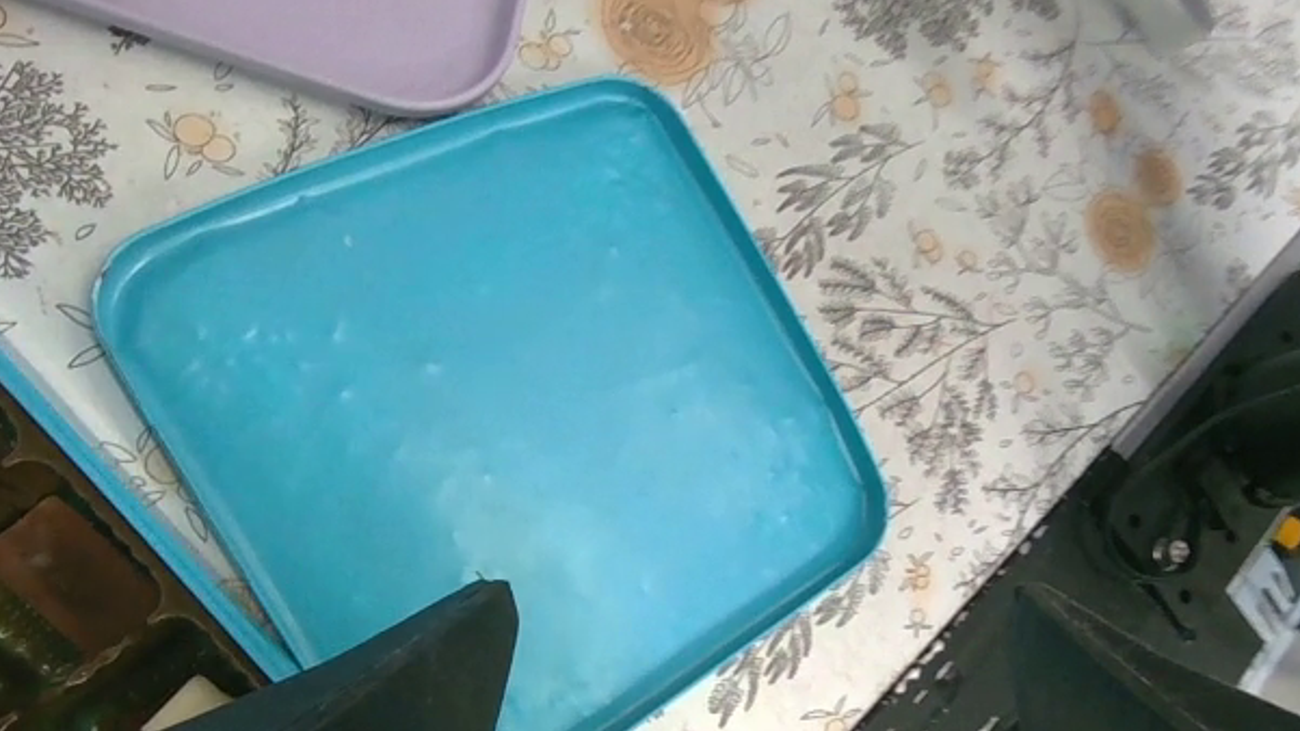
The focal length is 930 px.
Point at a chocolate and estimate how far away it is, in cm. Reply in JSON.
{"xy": [52, 561], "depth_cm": 20.6}
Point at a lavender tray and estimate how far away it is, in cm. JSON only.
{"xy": [383, 31], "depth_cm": 28.4}
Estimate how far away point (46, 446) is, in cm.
19.3
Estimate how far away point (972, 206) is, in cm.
37.9
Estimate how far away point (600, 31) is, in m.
0.319
